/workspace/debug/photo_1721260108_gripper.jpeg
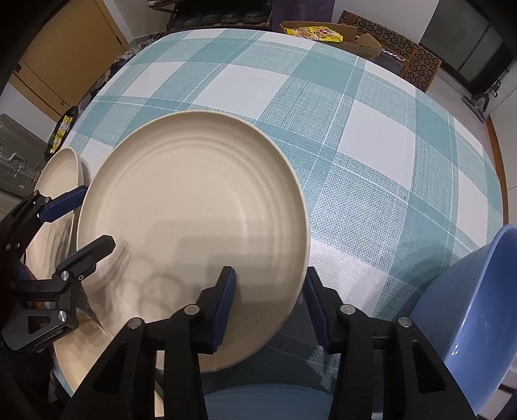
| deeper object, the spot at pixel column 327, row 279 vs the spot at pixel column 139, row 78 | The spot at pixel column 139, row 78 |
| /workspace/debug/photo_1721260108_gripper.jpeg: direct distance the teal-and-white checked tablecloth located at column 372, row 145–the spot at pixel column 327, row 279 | 4.8 inches |
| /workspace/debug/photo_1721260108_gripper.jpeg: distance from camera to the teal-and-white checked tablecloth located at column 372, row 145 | 5.9 inches |
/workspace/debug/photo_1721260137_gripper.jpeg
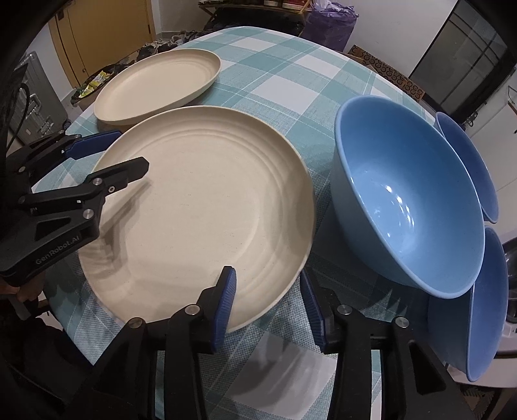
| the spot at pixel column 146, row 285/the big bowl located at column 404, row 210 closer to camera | The spot at pixel column 146, row 285 |
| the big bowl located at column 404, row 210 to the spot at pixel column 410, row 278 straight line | 5.2 inches |
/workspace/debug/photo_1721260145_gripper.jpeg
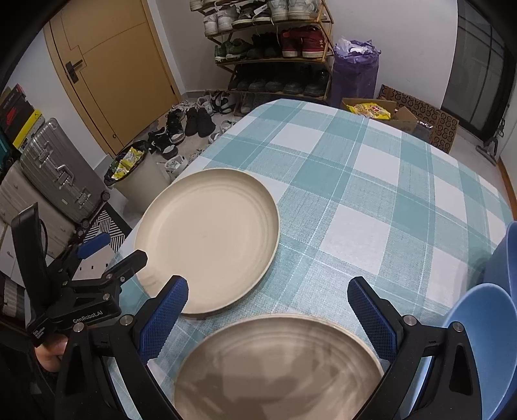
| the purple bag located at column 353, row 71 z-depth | 22.1 inches |
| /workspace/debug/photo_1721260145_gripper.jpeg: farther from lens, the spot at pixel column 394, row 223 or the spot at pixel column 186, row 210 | The spot at pixel column 186, row 210 |
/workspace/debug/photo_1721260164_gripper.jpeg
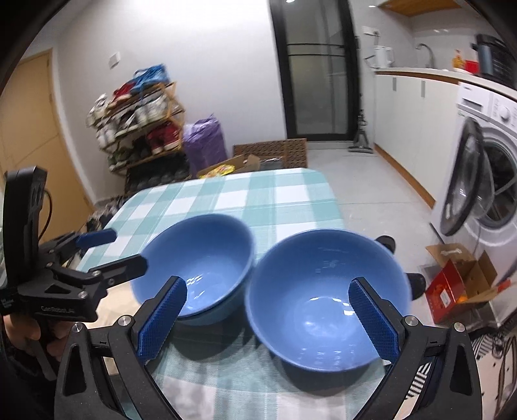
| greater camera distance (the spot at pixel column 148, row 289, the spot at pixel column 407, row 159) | The spot at pixel column 407, row 159 |
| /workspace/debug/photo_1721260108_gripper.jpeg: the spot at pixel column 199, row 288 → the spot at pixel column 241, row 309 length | 1.3 inches |
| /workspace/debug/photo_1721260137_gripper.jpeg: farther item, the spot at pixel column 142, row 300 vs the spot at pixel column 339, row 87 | The spot at pixel column 339, row 87 |
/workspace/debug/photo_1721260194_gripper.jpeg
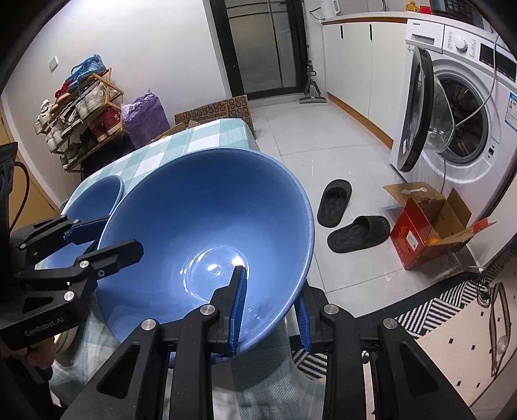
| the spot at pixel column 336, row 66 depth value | 48.8 inches |
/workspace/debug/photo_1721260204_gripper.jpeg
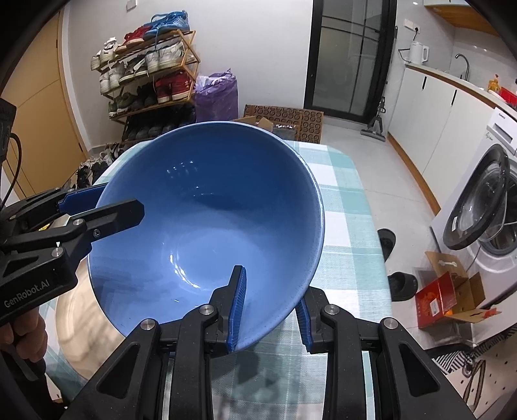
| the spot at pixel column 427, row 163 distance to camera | 40.6 inches |
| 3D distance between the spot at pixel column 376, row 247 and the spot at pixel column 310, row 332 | 10.8 inches |
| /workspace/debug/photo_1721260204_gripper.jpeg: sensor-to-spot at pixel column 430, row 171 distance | 39.5 inches |
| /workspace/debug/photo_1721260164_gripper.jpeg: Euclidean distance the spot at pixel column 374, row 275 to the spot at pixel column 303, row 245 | 3.9 inches |
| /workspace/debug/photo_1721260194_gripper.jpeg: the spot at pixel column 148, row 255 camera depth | 6.5 inches |
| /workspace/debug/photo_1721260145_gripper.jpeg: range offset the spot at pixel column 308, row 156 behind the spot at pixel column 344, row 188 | 1.6 inches |
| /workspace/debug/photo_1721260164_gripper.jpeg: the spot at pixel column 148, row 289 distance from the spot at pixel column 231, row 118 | 48.3 inches |
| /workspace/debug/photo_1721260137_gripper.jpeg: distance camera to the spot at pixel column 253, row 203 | 6.3 inches |
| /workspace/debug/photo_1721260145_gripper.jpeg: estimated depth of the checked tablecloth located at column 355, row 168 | 10.9 inches |
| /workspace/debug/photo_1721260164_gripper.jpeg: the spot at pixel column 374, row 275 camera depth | 8.3 inches |
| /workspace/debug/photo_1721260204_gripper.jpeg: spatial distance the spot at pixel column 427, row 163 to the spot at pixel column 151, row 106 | 73.4 inches |
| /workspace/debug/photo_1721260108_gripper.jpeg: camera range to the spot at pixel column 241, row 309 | 4.9 inches |
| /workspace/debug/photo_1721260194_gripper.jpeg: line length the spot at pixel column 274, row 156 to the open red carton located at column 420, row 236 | 35.1 inches |
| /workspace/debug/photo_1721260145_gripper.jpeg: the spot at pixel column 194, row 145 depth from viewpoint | 43.5 inches |
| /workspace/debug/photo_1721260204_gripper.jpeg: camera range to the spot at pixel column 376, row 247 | 11.5 inches |
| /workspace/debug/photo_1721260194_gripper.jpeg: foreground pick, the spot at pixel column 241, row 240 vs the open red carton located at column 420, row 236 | The spot at pixel column 241, row 240 |
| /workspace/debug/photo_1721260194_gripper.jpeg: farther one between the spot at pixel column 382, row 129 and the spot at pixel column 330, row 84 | The spot at pixel column 330, row 84 |
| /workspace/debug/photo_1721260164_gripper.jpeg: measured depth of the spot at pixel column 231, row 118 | 45.8 inches |
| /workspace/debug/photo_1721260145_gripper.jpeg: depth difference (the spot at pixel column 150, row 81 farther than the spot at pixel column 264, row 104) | 31.5 inches |
